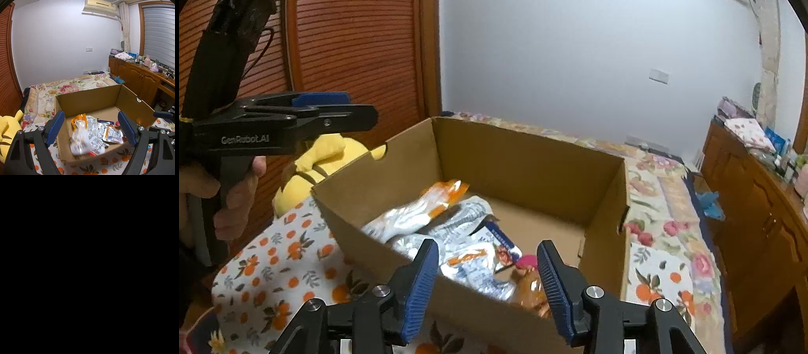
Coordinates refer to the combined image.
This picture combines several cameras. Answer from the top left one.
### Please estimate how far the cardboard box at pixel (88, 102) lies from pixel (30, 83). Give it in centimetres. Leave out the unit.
207.1

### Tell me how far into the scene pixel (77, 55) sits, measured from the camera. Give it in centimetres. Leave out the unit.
190.6

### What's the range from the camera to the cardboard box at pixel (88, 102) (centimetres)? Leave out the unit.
35.9

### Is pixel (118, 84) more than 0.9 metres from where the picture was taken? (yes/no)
no

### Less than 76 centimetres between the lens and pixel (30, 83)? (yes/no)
no

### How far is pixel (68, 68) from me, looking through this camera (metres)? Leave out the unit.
1.987

